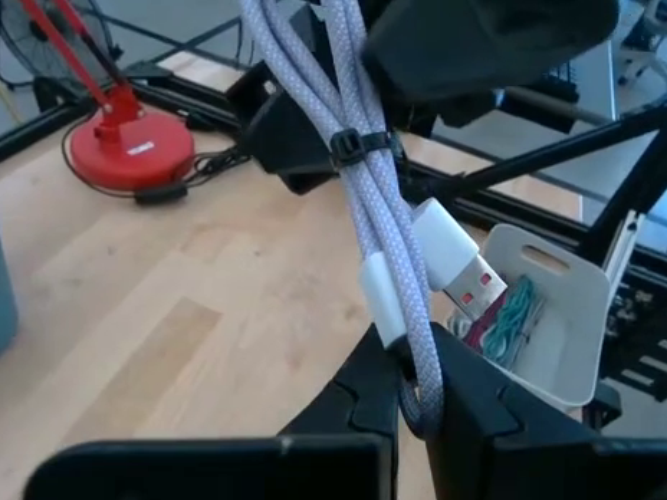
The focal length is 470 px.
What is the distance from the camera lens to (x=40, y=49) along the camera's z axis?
78.05 inches

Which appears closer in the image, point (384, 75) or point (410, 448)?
point (384, 75)

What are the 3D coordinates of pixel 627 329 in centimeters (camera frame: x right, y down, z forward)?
(43.1, 11.7, 65.1)

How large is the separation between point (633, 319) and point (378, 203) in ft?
2.300

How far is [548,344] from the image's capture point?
1.646 ft

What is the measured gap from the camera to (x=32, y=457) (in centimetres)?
36.2

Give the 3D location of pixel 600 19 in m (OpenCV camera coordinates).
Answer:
(0.072, -0.062, 0.121)

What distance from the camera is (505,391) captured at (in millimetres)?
69

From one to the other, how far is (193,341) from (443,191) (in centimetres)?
37.6

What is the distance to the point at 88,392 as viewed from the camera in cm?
40.3

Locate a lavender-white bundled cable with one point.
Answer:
[371, 210]

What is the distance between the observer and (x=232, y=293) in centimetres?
50.0

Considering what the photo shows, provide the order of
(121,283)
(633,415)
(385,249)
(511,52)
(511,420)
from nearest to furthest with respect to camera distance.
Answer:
(511,420) → (385,249) → (511,52) → (121,283) → (633,415)

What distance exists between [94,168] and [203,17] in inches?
113.56

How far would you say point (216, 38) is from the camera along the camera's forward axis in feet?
9.449

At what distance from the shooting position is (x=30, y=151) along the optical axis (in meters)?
0.611

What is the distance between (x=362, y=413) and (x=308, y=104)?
61 millimetres

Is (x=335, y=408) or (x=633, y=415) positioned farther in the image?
(x=633, y=415)
